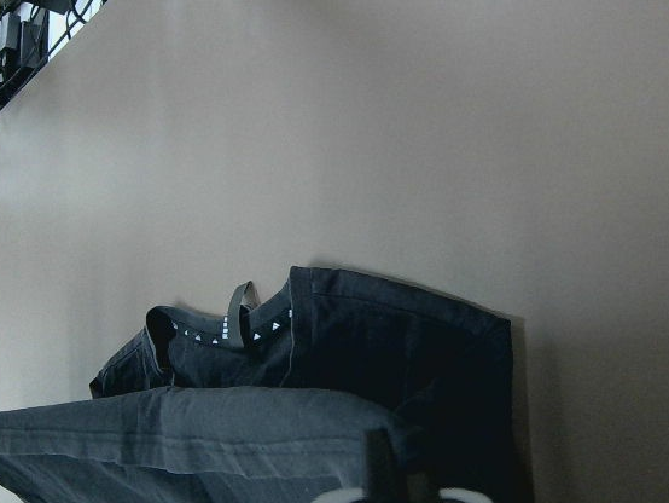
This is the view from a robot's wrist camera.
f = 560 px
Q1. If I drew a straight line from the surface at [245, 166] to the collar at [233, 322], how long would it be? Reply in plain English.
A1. Straight line: 12.0 cm.

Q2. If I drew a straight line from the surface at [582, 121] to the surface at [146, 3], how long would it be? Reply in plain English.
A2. Straight line: 50.8 cm.

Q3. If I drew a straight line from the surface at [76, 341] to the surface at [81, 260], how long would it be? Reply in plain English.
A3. Straight line: 9.2 cm.

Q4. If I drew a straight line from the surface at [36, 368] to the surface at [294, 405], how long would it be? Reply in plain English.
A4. Straight line: 55.4 cm.

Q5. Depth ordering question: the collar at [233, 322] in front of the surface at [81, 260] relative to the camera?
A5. Yes.

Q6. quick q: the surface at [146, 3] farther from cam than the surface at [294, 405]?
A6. Yes.

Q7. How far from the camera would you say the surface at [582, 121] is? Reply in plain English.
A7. It's about 24.4 cm away.

